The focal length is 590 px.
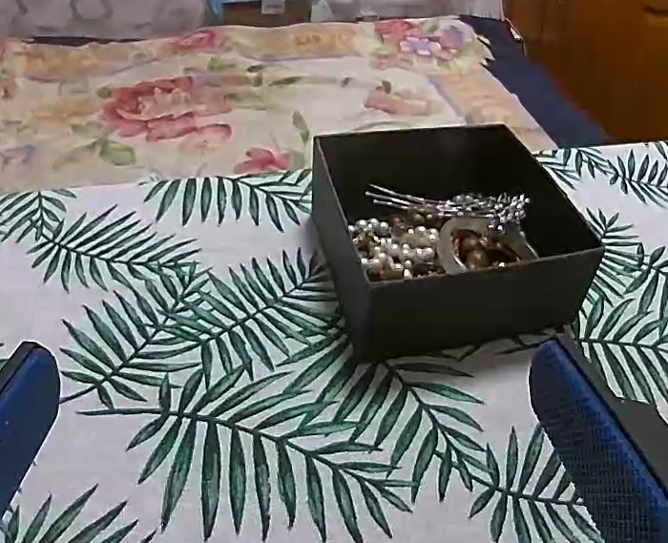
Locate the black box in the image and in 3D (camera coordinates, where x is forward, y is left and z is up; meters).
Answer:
(473, 307), at (0.279, -0.067, -0.019)

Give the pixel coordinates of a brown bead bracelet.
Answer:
[488,250]

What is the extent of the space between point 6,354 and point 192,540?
0.472 feet

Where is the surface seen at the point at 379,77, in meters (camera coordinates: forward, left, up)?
(1.229, -0.102, 0.419)

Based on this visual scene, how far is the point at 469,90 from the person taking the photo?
1.212m

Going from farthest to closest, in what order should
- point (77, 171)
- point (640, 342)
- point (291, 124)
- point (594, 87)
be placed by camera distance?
point (594, 87)
point (291, 124)
point (77, 171)
point (640, 342)

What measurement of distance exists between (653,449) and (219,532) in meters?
0.190

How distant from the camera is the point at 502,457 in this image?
255mm

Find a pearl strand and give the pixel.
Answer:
(392, 245)

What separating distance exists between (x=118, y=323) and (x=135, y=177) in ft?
2.140

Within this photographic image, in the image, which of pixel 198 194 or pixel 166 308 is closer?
pixel 166 308

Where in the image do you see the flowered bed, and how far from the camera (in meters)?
(201,93), 1.146 meters

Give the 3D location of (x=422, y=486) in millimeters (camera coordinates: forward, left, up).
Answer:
(244, -39, -95)

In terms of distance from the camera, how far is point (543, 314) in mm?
299

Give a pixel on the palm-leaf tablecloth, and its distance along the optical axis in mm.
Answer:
[259, 484], 242 mm

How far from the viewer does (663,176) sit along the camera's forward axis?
43.5 centimetres

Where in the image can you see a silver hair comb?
(449, 198)

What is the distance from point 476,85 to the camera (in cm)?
123.2

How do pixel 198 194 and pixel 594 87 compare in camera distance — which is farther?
pixel 594 87

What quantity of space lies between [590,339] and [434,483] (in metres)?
0.128

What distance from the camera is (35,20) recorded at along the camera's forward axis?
1.798 m

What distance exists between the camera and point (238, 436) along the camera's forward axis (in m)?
0.259

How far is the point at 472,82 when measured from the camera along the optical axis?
1241mm
